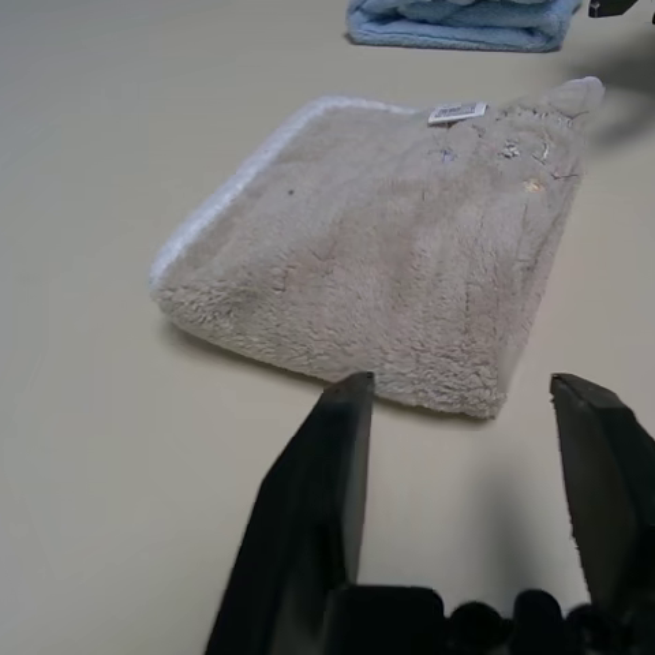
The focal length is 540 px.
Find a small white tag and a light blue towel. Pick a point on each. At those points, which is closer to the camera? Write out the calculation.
Small white tag: at (460, 112), depth: about 24.7 cm
Light blue towel: at (521, 26), depth: about 38.6 cm
Depths: 24.7 < 38.6
Closer: small white tag
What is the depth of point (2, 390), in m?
0.206
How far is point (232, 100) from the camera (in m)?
0.369
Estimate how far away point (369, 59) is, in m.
0.404
